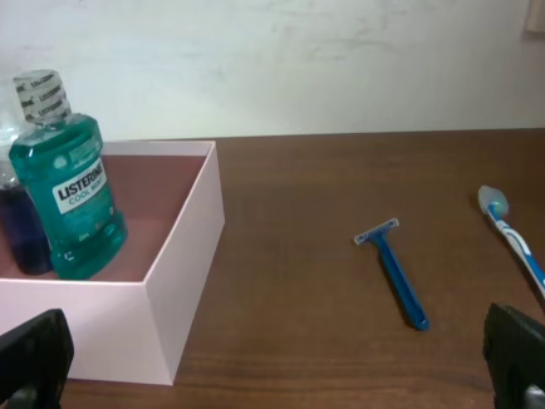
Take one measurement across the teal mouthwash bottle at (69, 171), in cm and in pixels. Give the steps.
Actual size ≈ 5.8 cm
Edges: (26, 185), (101, 162)
Apparent size = √((101 − 26)² + (185 − 162)²) = 78 px
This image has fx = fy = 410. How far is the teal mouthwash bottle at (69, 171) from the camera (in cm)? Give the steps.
Depth = focal length × actual size ÷ apparent size = 410 × 5.8 ÷ 78 = 30.5 cm
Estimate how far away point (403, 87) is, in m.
0.593
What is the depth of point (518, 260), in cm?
35.9
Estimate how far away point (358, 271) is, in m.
0.356
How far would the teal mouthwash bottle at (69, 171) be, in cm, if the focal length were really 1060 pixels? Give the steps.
Depth = focal length × actual size ÷ apparent size = 1060 × 5.8 ÷ 78 = 78.8 cm
